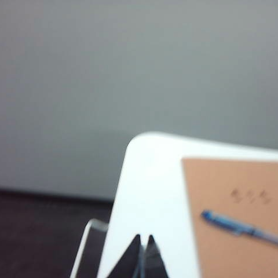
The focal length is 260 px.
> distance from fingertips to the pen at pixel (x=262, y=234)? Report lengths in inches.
Approximately 10.8 inches.
